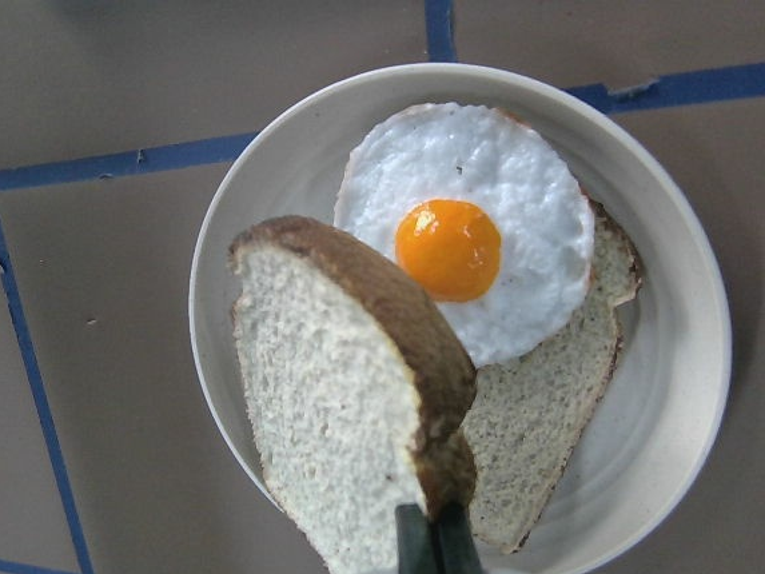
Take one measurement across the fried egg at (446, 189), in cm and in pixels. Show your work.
Actual size ≈ 9.0 cm
Edge pixels: (380, 123), (570, 312)
Apparent size = √((570 - 380)² + (312 - 123)²) = 268 px
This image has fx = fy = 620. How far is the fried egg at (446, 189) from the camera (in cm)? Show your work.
Distance = focal length × actual size / apparent size = 620 × 9.0 / 268 = 20.8 cm
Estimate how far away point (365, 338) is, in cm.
14.3
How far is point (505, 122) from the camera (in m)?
0.197
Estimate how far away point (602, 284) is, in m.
0.204
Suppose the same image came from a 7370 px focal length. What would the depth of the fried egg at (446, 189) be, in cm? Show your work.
Distance = focal length × actual size / apparent size = 7370 × 9.0 / 268 = 247.5 cm
